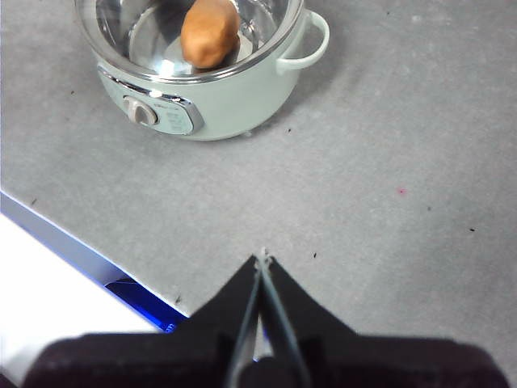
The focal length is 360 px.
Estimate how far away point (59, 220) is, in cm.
44.0
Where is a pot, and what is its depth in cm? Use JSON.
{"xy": [167, 96], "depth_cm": 36.1}
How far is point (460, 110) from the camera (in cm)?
47.9
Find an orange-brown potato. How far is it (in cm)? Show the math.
Location: (212, 20)
Edges: (181, 34), (236, 34)
Size in pixels = 236 - 181 = 55 px
Real size: about 6.5 cm
Depth = focal length * real size / size in pixels = 360 * 6.5 / 55 = 42.5 cm
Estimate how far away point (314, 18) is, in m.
0.398
